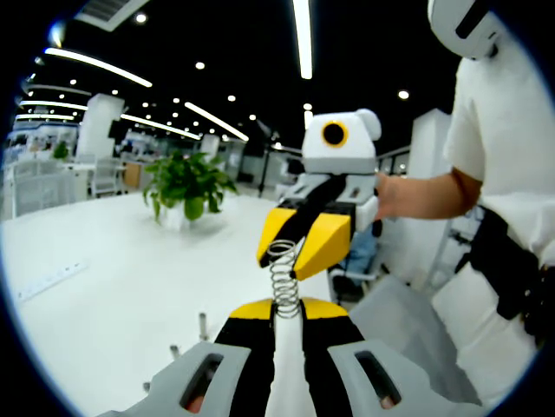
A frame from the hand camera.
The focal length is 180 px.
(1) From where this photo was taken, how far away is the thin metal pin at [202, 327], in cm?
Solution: 22.2
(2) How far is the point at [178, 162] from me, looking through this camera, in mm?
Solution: 561
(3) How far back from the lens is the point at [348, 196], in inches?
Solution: 5.5
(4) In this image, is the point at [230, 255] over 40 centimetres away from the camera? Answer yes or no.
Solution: Yes.
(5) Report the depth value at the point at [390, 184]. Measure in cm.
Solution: 22.0
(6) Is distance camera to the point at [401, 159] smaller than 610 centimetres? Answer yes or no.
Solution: Yes.
